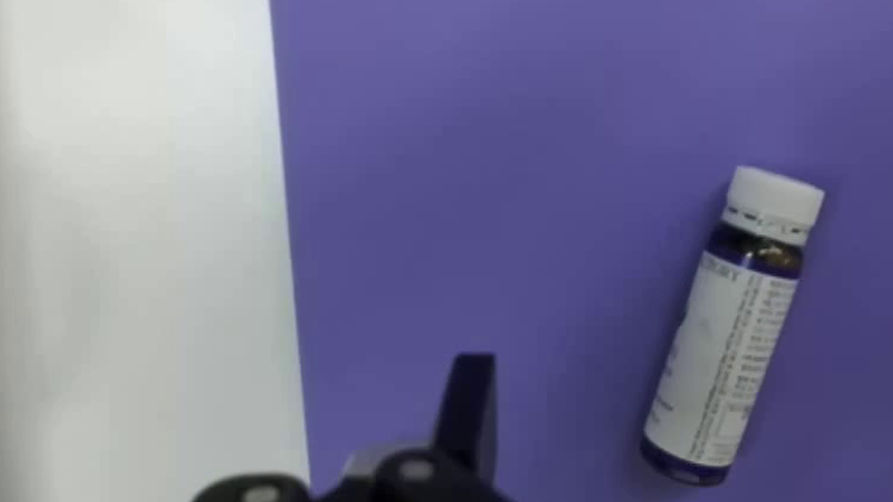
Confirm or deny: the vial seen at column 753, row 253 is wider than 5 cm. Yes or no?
No
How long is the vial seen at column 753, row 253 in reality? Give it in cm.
8.1 cm
